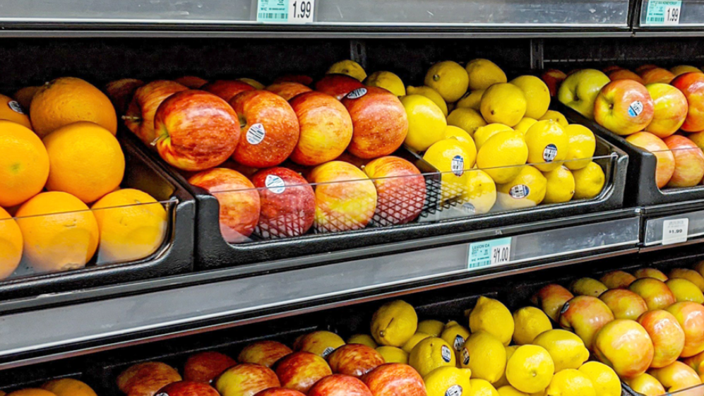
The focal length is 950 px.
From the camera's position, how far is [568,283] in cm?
207

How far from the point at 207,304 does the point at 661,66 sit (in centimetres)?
134

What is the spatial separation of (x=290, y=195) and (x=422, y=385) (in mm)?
389

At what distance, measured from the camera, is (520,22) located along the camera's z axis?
1.47 m

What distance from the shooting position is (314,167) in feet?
4.81

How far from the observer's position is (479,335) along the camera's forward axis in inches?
69.5

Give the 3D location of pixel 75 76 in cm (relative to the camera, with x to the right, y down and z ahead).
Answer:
(-46, -21, 163)

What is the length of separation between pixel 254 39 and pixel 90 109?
1.25ft

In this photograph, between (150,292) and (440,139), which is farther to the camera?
(440,139)

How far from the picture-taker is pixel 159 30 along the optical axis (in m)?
1.20

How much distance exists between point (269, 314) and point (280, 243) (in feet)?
0.32

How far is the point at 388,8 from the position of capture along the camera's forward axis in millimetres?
1348

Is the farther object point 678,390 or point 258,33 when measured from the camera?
point 678,390

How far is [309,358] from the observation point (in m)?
1.54

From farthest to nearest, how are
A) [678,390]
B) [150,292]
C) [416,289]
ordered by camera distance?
[678,390] → [416,289] → [150,292]

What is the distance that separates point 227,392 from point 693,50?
4.86 feet

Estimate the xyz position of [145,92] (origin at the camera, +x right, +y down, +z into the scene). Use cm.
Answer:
(-31, -16, 145)

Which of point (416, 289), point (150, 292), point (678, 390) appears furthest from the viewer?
point (678, 390)

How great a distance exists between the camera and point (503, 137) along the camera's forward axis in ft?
5.24

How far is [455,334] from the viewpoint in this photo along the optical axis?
176cm

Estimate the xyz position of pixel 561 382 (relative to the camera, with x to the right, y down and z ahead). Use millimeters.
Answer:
(369, 322, 1656)

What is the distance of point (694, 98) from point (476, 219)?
64 cm
